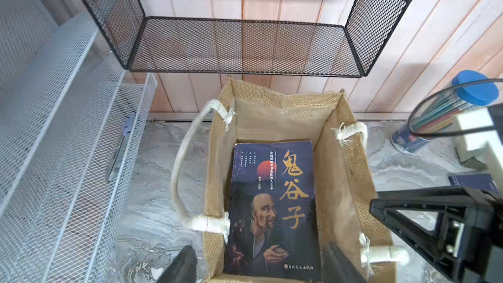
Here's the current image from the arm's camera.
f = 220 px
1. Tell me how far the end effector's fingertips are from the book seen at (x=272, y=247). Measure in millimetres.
260
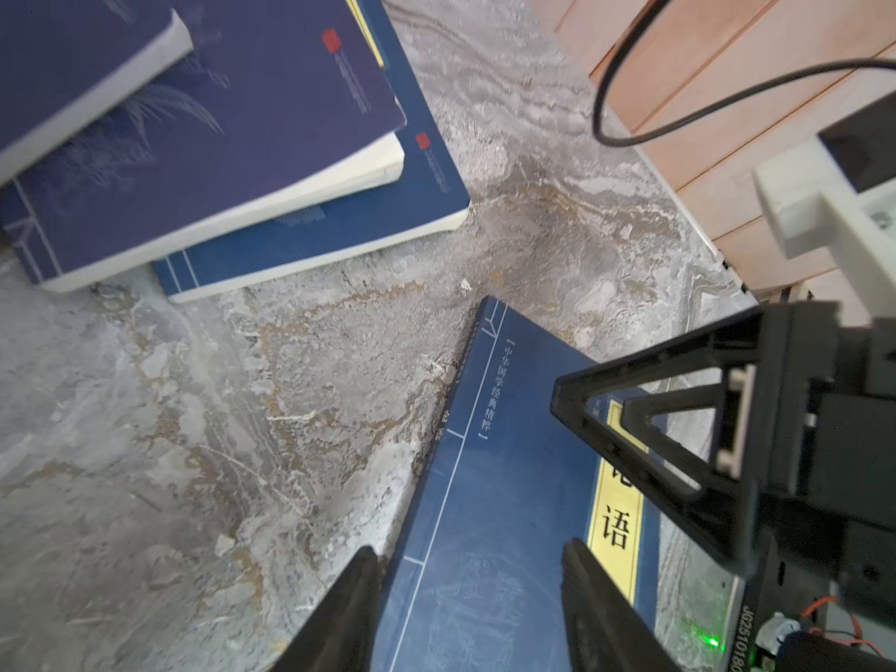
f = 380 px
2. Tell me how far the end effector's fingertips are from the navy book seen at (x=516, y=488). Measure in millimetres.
82
